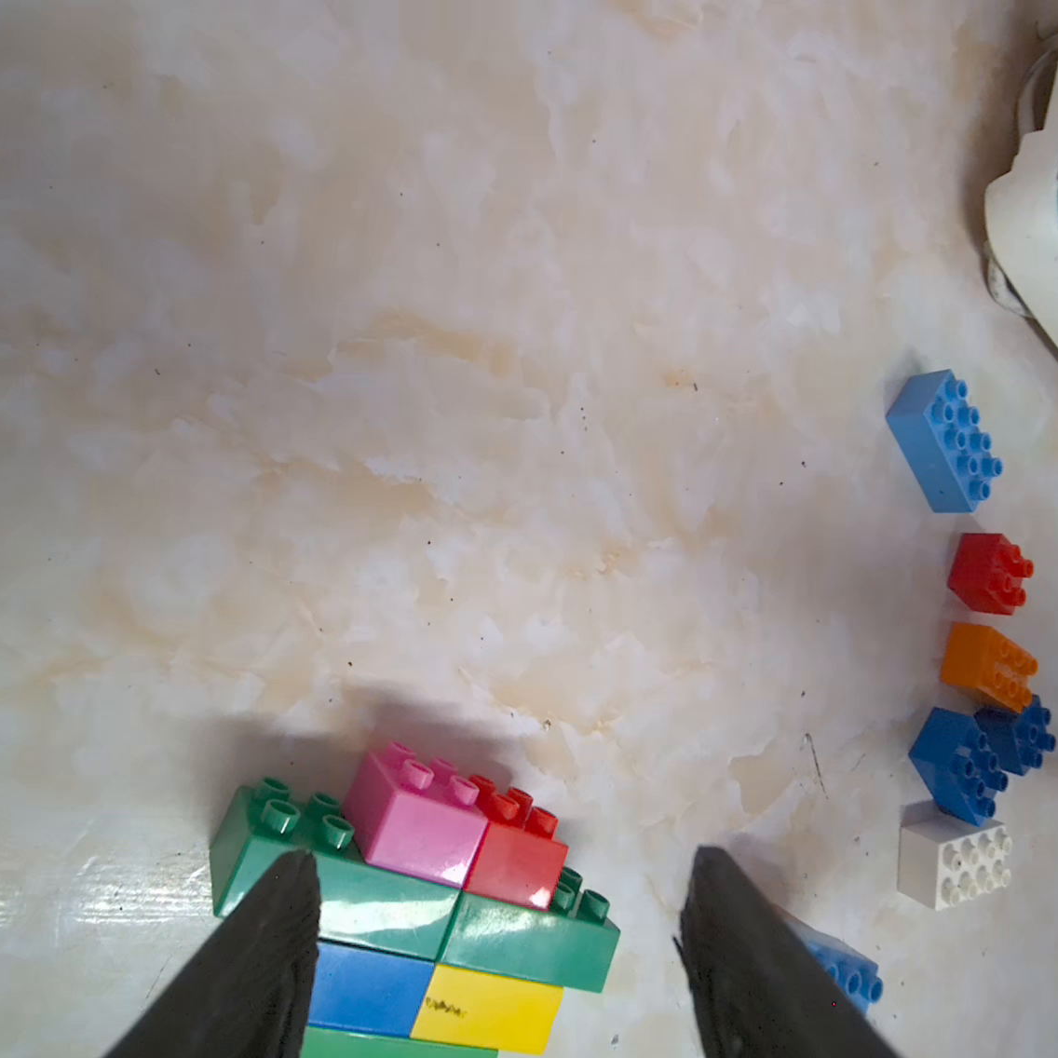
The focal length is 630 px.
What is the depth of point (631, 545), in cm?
24.2
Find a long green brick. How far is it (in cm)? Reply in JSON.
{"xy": [386, 910], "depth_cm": 16.7}
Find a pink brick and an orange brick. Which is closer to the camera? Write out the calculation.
Pink brick: at (410, 805), depth ~ 16.9 cm
Orange brick: at (987, 665), depth ~ 32.7 cm
Compare the depths: 16.9 < 32.7
Closer to the camera: pink brick
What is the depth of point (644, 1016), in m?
0.250
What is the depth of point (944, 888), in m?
0.311
